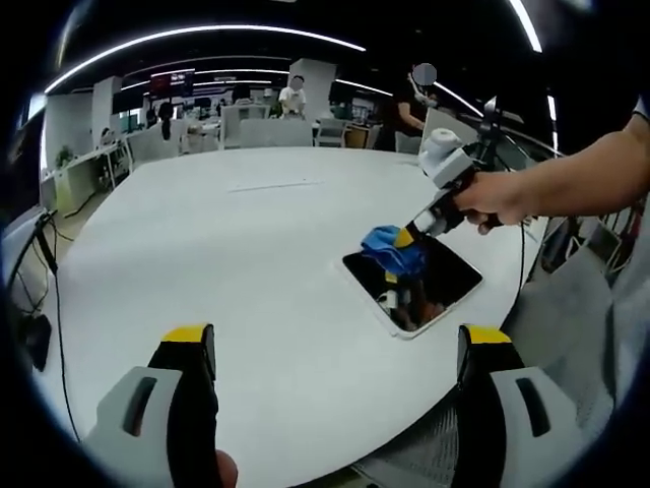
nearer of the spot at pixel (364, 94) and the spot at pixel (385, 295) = the spot at pixel (385, 295)
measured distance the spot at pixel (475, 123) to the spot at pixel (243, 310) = 608.0 centimetres
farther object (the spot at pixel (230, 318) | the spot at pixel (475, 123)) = the spot at pixel (475, 123)
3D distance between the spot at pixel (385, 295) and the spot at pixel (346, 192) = 40.7 centimetres
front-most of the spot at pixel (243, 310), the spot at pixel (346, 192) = the spot at pixel (243, 310)
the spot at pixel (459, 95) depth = 349.8 centimetres
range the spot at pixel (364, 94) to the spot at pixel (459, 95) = 231.4 centimetres
